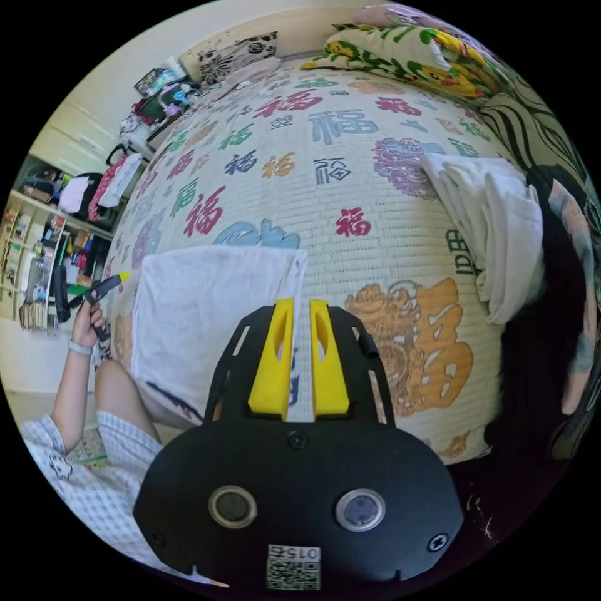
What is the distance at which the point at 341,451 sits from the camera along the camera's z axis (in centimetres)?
4.1

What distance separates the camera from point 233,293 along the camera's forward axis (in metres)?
0.256

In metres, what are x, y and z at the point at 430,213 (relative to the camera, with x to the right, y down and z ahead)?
(0.189, -0.128, 0.190)

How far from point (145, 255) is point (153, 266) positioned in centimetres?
8.3

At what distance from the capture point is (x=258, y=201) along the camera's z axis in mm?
268

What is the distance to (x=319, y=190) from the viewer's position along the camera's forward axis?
239 millimetres

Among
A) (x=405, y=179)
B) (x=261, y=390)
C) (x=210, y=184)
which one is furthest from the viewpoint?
(x=210, y=184)

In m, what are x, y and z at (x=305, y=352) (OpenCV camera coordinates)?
(0.009, 0.061, 0.216)

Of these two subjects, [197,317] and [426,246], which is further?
[197,317]

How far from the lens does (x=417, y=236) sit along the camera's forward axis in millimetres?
193

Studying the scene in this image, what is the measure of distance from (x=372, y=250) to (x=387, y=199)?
0.088 metres

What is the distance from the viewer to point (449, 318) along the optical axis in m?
0.171

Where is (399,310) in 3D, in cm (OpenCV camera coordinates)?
(12.0, 0.8, 19.1)

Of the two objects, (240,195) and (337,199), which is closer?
(337,199)

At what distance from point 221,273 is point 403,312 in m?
0.269

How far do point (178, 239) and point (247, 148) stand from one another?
0.871 feet

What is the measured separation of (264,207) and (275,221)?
4.0cm

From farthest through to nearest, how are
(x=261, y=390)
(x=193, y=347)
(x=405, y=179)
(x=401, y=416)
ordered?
(x=193, y=347) > (x=405, y=179) > (x=401, y=416) > (x=261, y=390)

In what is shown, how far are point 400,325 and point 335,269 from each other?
0.348ft

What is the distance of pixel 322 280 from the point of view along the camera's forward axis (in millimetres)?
223

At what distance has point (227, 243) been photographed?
10.74 inches

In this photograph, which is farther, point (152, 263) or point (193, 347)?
point (152, 263)

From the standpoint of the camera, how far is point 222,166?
0.316 m
